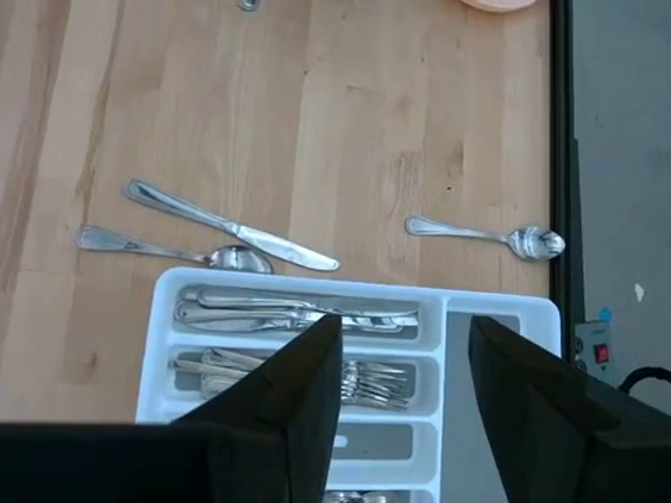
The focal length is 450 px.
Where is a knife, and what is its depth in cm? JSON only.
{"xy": [141, 193], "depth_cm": 43.1}
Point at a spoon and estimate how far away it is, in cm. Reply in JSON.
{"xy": [536, 243], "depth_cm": 50.0}
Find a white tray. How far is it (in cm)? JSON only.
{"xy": [389, 442], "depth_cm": 44.5}
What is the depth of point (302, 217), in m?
0.465
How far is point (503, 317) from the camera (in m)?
0.491
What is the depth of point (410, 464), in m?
0.439
